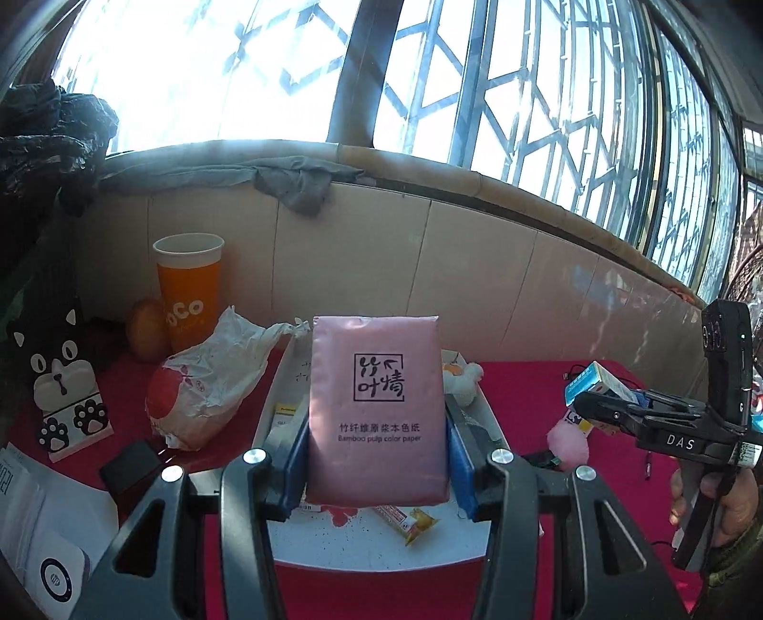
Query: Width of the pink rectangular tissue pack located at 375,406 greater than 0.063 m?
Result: no
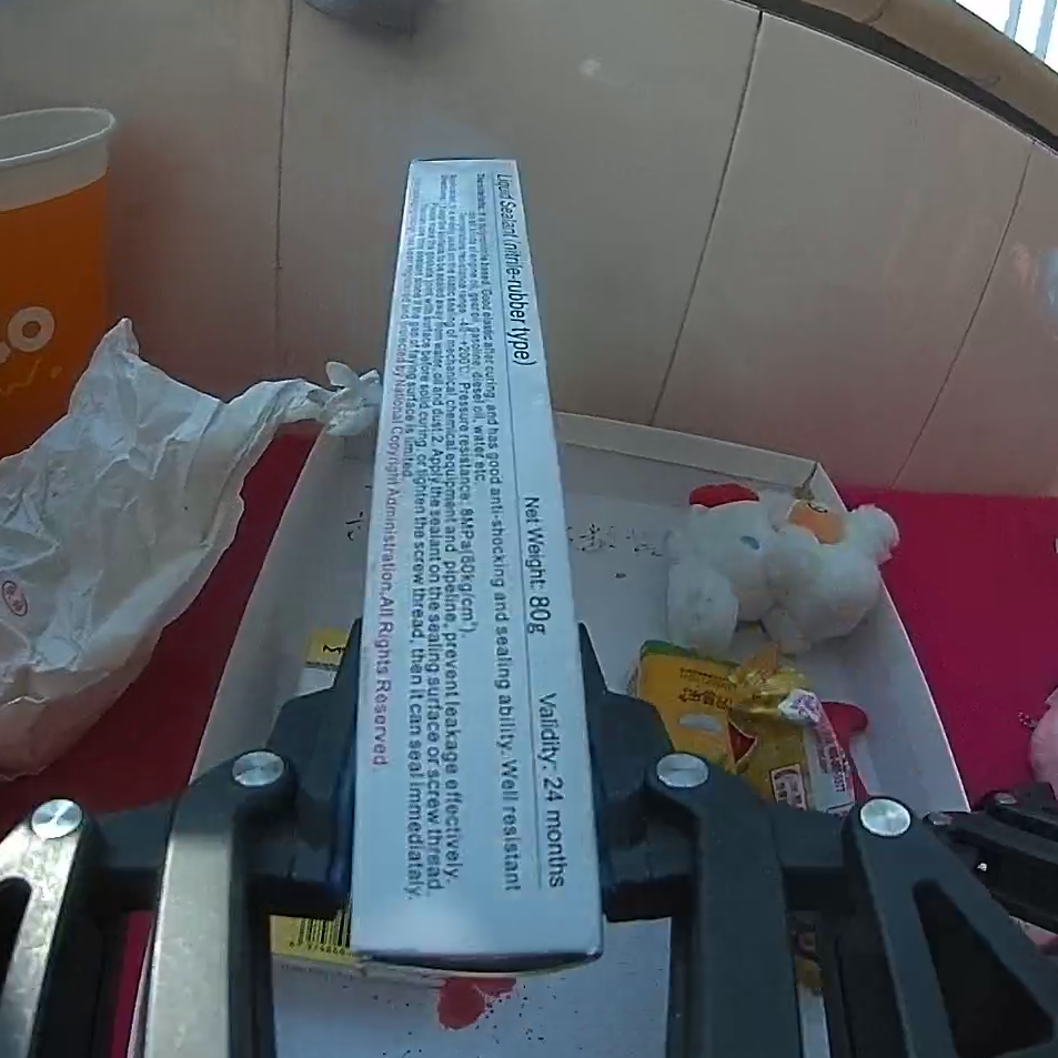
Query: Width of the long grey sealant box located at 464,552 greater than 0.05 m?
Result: no
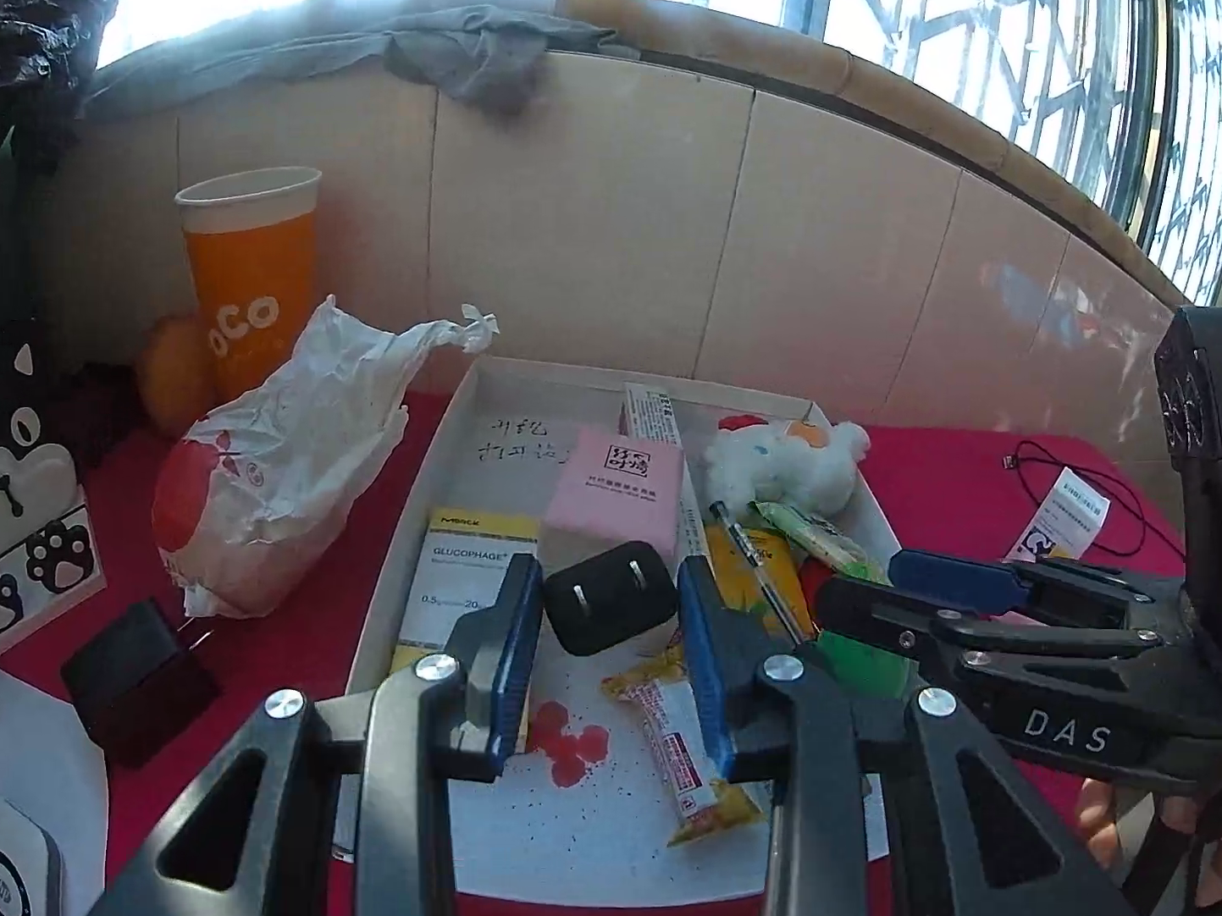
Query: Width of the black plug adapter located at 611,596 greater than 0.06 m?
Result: no
